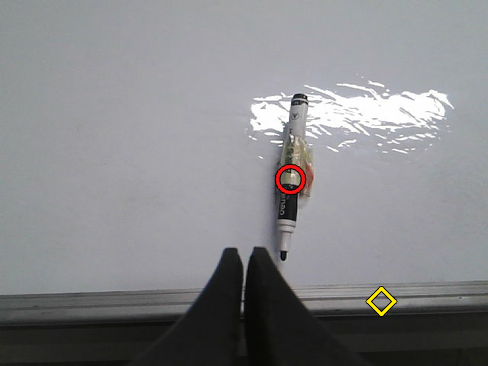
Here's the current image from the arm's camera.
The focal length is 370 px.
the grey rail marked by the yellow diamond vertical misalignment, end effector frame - down: 13cm
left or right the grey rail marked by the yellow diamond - right
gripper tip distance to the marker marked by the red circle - 19cm
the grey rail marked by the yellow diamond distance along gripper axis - 14cm
